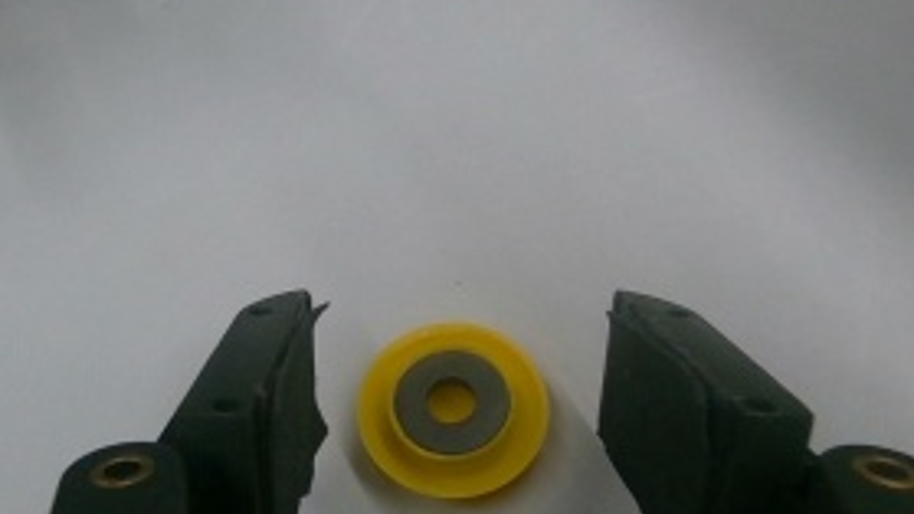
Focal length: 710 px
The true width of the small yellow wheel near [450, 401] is 30 mm.
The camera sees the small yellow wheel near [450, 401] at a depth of 115 mm.
